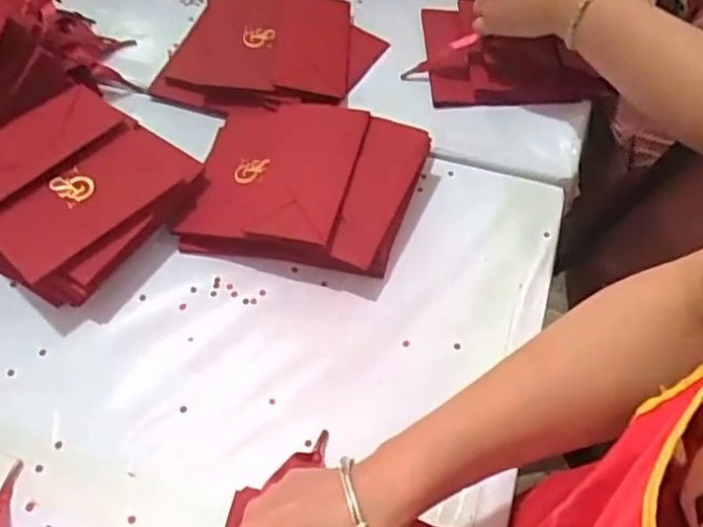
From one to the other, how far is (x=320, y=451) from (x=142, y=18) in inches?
20.10

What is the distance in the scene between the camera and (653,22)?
0.492 meters

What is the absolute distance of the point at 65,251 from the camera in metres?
0.486

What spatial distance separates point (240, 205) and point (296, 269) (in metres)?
0.069

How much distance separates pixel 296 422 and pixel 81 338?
18.0 cm

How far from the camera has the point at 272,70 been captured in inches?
24.15

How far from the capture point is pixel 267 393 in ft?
1.537

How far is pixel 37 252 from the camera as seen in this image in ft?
1.577

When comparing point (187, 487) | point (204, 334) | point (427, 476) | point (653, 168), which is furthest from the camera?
point (653, 168)

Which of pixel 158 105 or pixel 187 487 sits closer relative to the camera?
pixel 187 487

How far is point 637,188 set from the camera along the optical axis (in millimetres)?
624

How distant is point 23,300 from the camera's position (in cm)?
51.4

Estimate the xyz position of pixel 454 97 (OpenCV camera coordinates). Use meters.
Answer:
(0.100, -0.161, 0.635)

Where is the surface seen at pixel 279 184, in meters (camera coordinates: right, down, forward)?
(-0.058, -0.064, 0.528)

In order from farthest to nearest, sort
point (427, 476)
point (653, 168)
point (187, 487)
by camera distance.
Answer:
1. point (653, 168)
2. point (187, 487)
3. point (427, 476)

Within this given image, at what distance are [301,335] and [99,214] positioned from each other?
18.2cm

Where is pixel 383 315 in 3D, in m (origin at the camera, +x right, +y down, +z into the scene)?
(0.025, 0.040, 0.504)

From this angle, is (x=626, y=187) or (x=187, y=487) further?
(x=626, y=187)

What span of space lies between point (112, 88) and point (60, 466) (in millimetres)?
368

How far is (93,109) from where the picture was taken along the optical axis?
0.533 metres

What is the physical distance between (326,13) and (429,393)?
0.418 meters

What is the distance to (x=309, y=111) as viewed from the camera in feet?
1.892
